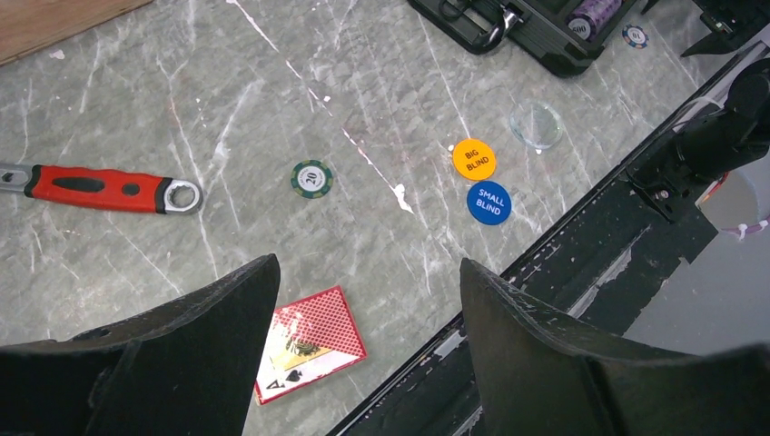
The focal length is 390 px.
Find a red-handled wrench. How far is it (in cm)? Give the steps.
Location: (111, 190)
Endpoints: (99, 208), (102, 170)
Apparent size = √((102 − 99)² + (208 − 170)²) = 38 px
True size ≈ 3.3 cm
Distance = focal length × true size ÷ apparent size = 390 × 3.3 ÷ 38 = 33.9 cm
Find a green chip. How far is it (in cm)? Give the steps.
Location: (311, 173)
Endpoints: (291, 179), (332, 179)
Apparent size = 332 − 291 = 41 px
True size ≈ 4.0 cm
Distance = focal length × true size ÷ apparent size = 390 × 4.0 ÷ 41 = 38.0 cm
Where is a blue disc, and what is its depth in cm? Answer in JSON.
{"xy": [490, 204], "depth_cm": 41.0}
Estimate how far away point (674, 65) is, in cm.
53.9
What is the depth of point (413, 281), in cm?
37.2
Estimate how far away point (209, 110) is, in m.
0.386
